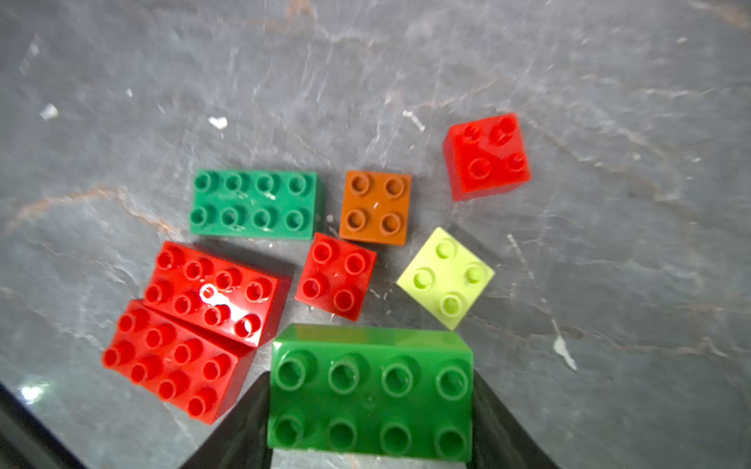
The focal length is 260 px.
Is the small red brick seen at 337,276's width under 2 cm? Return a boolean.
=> False
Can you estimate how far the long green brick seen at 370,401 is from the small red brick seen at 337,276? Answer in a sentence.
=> My estimate is 5.5 cm.
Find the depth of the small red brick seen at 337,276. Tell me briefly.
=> Looks like 12.3 cm.
